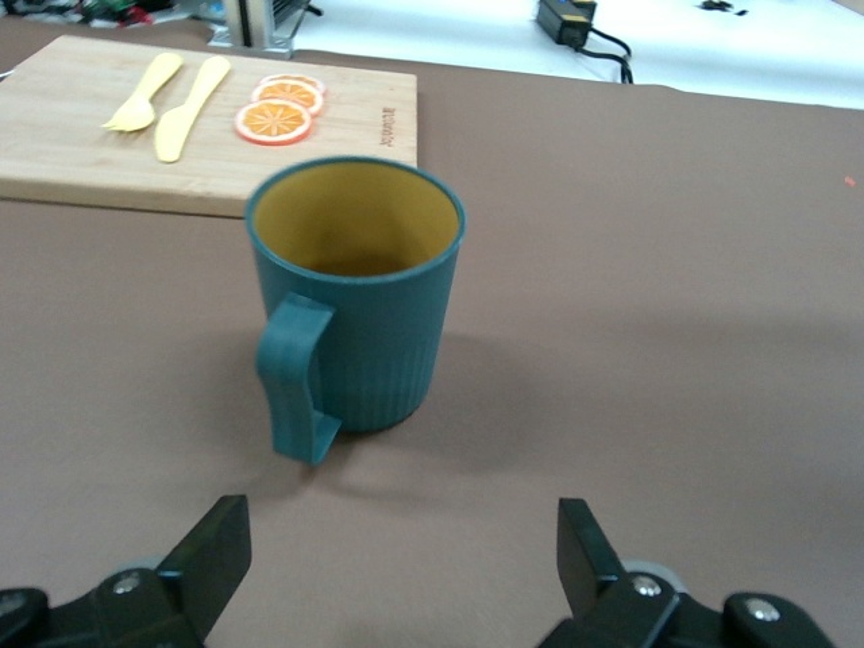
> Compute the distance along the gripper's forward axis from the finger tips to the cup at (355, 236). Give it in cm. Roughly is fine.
Approximately 8cm.
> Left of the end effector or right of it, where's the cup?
Left.
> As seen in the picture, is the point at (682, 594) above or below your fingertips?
Below.
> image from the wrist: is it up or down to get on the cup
Up.
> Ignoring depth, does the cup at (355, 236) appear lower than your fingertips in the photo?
No.
